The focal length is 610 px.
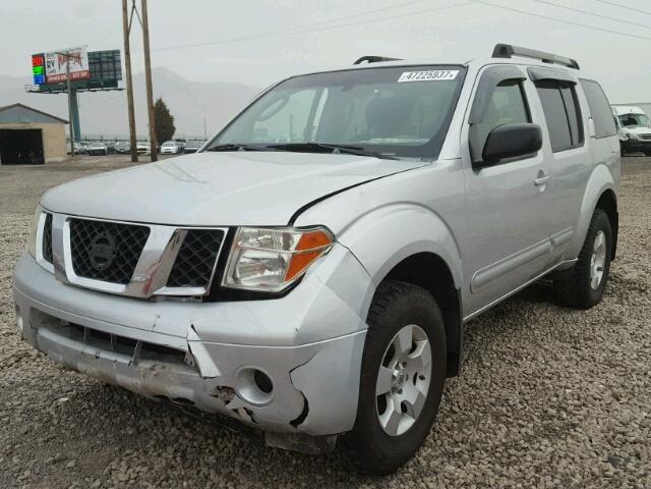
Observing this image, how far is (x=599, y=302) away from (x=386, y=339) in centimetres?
334

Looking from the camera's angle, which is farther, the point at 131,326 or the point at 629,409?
the point at 629,409

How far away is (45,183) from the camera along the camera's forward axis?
1933cm

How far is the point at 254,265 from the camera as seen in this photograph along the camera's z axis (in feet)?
6.84

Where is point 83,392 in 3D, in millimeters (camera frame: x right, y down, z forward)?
(-1311, 803, 3289)

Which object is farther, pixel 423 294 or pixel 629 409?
pixel 629 409

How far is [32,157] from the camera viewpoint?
4212cm

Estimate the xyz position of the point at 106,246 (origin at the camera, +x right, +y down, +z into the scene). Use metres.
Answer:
(-0.83, 0.01, 2.29)

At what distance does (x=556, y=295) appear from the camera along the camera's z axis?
4.70 metres

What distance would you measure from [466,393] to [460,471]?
768mm

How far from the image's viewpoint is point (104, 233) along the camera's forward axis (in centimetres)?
231

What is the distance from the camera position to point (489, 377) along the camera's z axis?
3.49 metres

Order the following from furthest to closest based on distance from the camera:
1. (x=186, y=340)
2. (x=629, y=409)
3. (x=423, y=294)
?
(x=629, y=409), (x=423, y=294), (x=186, y=340)

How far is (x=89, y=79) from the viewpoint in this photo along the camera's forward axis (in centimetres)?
7900

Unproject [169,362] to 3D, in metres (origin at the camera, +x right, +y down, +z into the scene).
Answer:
(-0.55, 0.41, 2.14)

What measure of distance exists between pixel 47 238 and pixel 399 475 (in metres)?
1.82

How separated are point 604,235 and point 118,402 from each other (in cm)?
377

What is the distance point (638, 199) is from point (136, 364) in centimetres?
1240

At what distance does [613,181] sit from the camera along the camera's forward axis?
4805 mm

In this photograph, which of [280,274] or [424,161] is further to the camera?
[424,161]

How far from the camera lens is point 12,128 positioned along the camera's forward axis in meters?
41.6

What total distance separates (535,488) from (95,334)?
1.85 metres

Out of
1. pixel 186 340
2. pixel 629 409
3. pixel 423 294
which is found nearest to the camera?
pixel 186 340
